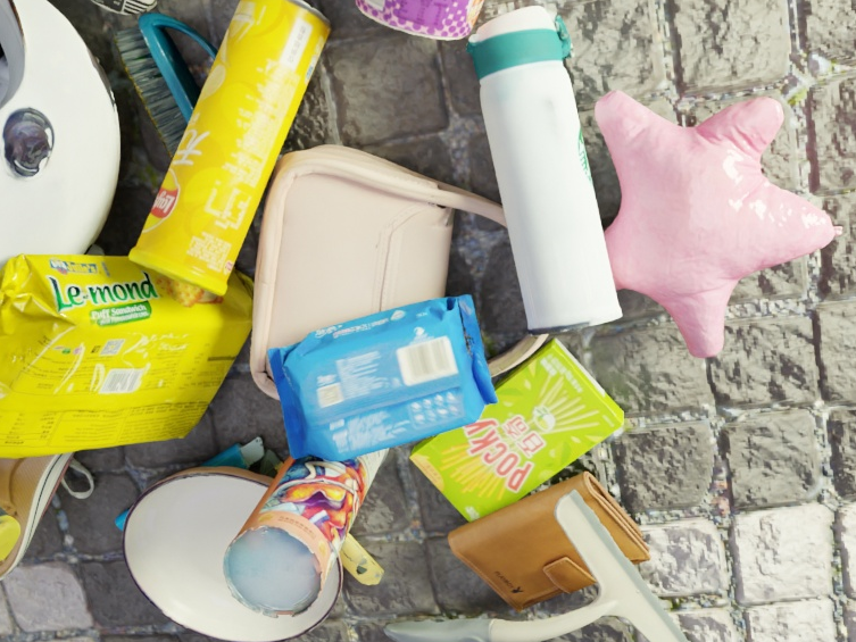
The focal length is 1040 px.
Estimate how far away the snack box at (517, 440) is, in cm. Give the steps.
Edges: (443, 495), (593, 377)
Physical size across the line of sight ≈ 15.3 cm
Size in the image = √((593 − 443)² + (495 − 377)²) = 191 px
Distance from the camera = focal length × physical size / size in the image = 1040 × 15.3 / 191 = 83.3 cm
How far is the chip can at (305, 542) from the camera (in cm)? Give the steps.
Edges: (359, 457), (275, 616)
Physical size across the line of sight ≈ 13.5 cm
Size in the image = √((359 − 275)² + (616 − 457)²) = 180 px
Distance from the camera = focal length × physical size / size in the image = 1040 × 13.5 / 180 = 78.0 cm
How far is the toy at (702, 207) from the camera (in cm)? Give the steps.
Edges: (714, 114), (714, 357)
Physical size across the line of sight ≈ 17.1 cm
Size in the image = 357 − 114 = 243 px
Distance from the camera = focal length × physical size / size in the image = 1040 × 17.1 / 243 = 73.2 cm
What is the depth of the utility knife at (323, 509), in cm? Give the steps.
Edges: (243, 532), (386, 450)
Physical size across the line of sight ≈ 14.3 cm
Size in the image = √((386 − 243)² + (532 − 450)²) = 165 px
Distance from the camera = focal length × physical size / size in the image = 1040 × 14.3 / 165 = 90.1 cm
